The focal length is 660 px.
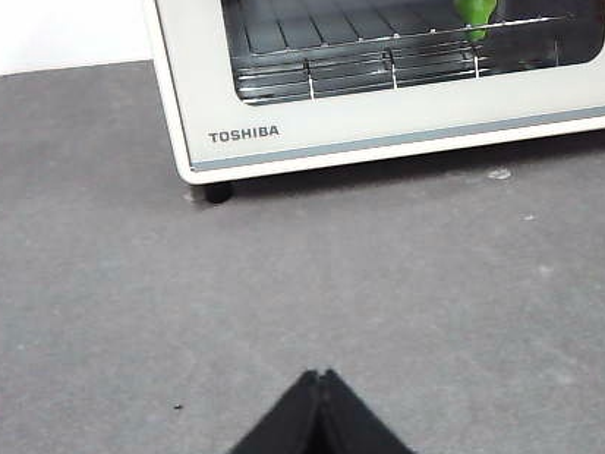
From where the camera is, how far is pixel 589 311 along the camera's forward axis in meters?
0.32

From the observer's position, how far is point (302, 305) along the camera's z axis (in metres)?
0.34

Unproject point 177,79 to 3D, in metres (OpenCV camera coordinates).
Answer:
(-0.070, -0.082, 0.379)

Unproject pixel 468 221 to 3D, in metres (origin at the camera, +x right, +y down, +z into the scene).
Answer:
(0.099, -0.003, 0.396)

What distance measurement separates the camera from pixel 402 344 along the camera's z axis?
310mm

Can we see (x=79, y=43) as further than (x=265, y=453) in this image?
Yes

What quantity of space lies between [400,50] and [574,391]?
22.3cm

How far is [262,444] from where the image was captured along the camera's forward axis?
0.317 ft

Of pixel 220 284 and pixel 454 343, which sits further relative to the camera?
pixel 220 284

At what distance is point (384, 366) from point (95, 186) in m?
0.28

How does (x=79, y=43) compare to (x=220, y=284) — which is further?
(x=79, y=43)

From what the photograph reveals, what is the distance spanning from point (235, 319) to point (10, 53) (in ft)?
1.74

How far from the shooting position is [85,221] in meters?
0.44

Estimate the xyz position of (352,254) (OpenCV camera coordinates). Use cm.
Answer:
(2.9, 1.6, 37.9)

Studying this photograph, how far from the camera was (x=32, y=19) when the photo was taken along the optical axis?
0.71 meters

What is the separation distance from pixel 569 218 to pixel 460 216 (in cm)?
6.2

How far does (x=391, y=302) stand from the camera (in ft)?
1.11

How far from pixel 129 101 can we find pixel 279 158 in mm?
272

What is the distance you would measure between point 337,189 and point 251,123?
3.13 inches

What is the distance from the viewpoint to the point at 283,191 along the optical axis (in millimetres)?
451

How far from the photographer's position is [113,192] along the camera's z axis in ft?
1.55

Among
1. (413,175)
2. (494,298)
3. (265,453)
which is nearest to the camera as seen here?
(265,453)

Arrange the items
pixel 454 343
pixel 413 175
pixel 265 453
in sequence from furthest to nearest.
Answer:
pixel 413 175 > pixel 454 343 > pixel 265 453
